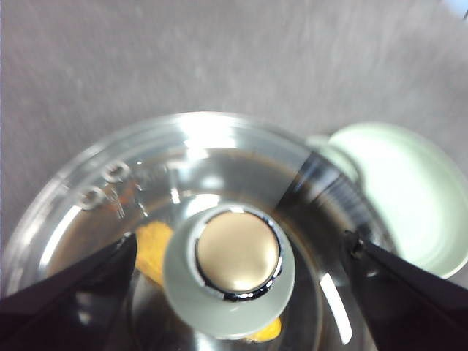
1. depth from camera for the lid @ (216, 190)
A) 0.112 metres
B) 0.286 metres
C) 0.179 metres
B
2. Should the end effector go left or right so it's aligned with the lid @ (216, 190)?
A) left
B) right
A
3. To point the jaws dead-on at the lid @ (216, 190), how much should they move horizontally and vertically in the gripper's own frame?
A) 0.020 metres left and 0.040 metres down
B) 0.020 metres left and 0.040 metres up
A
